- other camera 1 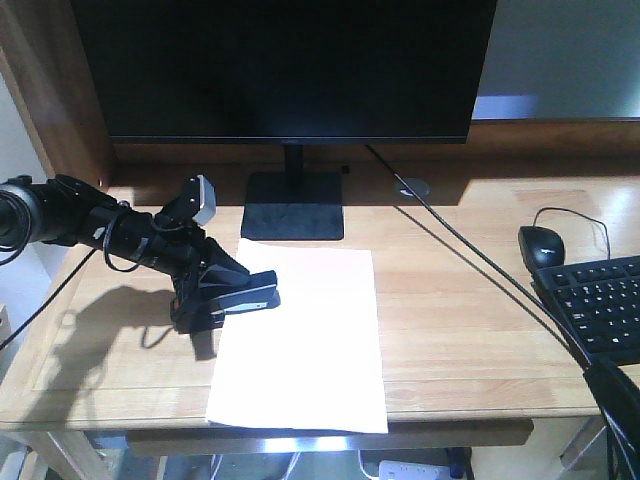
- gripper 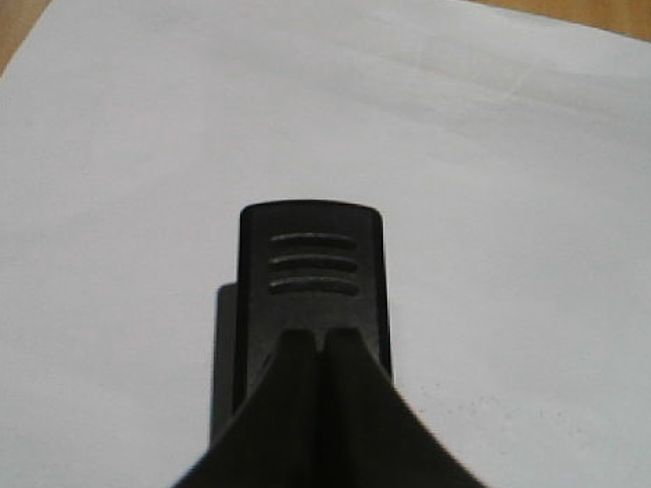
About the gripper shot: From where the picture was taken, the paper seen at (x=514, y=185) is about 235 millimeters away.
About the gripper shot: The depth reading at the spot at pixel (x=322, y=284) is 160 millimeters.
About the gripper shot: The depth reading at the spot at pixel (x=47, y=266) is 214 millimeters.
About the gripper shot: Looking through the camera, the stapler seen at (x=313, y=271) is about 161 millimeters away.
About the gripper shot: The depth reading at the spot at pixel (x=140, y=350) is 203 millimeters.
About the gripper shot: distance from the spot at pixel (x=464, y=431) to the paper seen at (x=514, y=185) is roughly 86 millimeters
